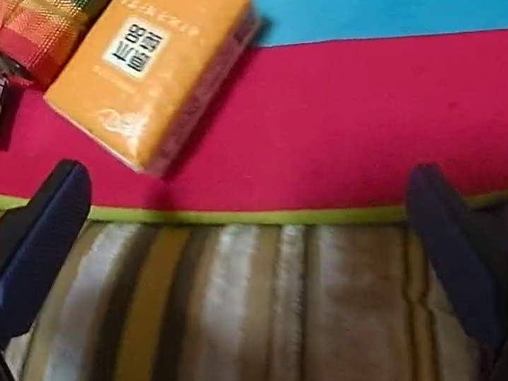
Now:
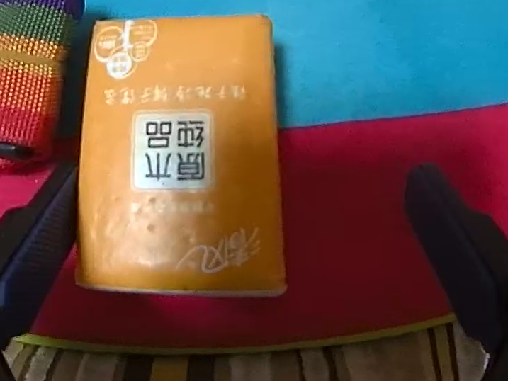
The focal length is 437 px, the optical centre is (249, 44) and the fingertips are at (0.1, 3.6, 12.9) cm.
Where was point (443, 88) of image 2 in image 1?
[415, 19]
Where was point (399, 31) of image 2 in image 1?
out of view
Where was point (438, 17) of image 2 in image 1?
out of view
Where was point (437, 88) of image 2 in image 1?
[409, 18]
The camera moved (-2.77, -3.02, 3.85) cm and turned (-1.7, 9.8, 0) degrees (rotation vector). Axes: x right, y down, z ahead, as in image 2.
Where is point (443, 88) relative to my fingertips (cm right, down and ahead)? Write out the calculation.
In image 1: (415, 19)
Lens distortion: noticeable, but triangulation still works here
Corrected for the turn = (415, 19) rotated by (1.7, -9.8, 0) degrees = (334, 7)
Parallax in x = 334 - 443 = -109 px
Pixels from centre = 334 - 249 = 85 px
Depth = (focal length · move right - pixels from centre · move ahead) / parallax = (437 · (-2.77) - 85 · 3.85) / (-109) = (-1210.49 - 327.25) / (-109) = -1537.74 / (-109) = 14.1 cm
Right of the camera ≈ 6.8 cm
Down from the camera ≈ 1.5 cm
From the fingertips = (right, down, depth) - fingertips = (6.8, 1.5, 14.1) - (0.1, 3.6, 12.9) = (6.7, -2.1, 1.2) cm
Would closing now pinch that exact spot? no
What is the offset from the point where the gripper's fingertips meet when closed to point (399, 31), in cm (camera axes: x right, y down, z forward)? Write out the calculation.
In image 1: out of view, so can't triangulate
Estimated depth ≈ 14.4 cm
Right of the camera ≈ 5.2 cm
Down from the camera ≈ -0.4 cm
From the fingertips = (right, down, depth) - fingertips = (5.2, -0.4, 14.4) - (0.1, 3.6, 12.9) = (5.1, -4.0, 1.5) cm
Would closing now pinch that exact spot? no
